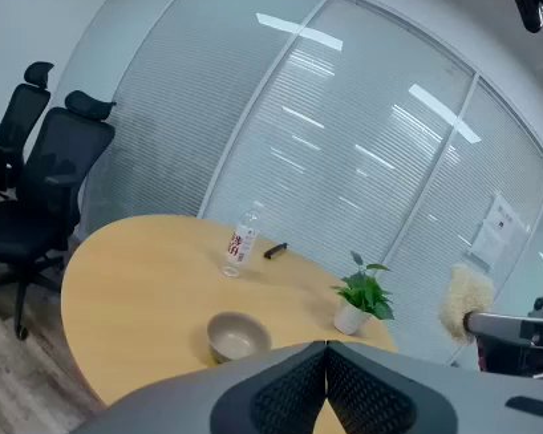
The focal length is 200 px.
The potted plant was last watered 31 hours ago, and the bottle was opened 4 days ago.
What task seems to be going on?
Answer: Possibly dusting or cleaning a table
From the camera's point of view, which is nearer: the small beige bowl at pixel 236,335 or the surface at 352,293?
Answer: Of the small beige bowl at pixel 236,335 and the surface at 352,293, the lower depth value goes to the small beige bowl at pixel 236,335.
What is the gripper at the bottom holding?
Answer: It doesn't appear to be holding anything.
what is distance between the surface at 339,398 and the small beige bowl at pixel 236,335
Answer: distance from the surface at 339,398 to the small beige bowl at pixel 236,335 is roughly 0.317 meters
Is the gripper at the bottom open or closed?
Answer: It looks closed, with its fingertips together.
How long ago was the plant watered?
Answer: The plant was last watered 31 hours ago.
